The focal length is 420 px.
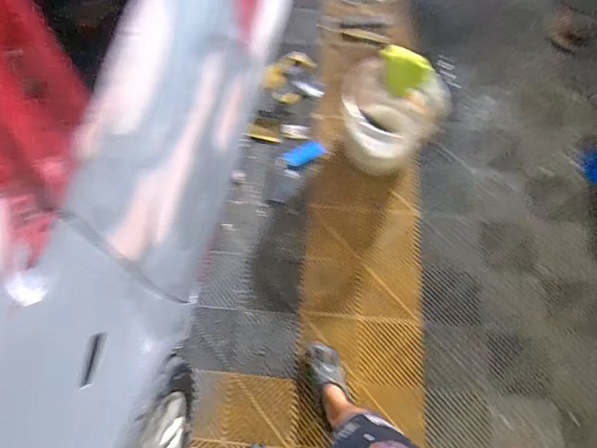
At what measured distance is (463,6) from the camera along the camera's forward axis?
1.85 metres

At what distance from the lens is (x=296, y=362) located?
4.218 feet

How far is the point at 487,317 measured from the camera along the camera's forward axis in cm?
134.2

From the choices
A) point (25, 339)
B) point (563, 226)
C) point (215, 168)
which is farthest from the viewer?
point (563, 226)

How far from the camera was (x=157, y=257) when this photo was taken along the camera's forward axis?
0.70 m

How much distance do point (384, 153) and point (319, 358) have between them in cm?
69.5

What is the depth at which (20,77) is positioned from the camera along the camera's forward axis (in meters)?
0.43

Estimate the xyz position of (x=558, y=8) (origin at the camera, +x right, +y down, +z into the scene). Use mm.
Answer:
(870, -723, 1500)

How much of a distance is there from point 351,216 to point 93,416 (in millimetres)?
1043

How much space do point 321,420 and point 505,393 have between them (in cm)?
53.9

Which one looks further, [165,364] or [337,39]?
[337,39]

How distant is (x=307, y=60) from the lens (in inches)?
63.63

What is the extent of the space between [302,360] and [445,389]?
0.43m

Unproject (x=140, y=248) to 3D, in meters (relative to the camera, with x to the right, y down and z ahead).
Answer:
(-0.251, 0.040, 0.644)

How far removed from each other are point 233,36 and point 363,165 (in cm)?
77.3

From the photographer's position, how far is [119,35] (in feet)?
1.80

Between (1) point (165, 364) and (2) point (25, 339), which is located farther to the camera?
(1) point (165, 364)

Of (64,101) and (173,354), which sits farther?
(173,354)

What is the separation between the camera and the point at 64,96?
49.2 centimetres

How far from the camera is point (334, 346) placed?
133.4cm

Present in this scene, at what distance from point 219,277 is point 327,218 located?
41.8 cm

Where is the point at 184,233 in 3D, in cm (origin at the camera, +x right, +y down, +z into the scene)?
(-22.4, 1.8, 80.5)

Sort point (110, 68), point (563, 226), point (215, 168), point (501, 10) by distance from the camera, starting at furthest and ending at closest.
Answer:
point (501, 10), point (563, 226), point (215, 168), point (110, 68)
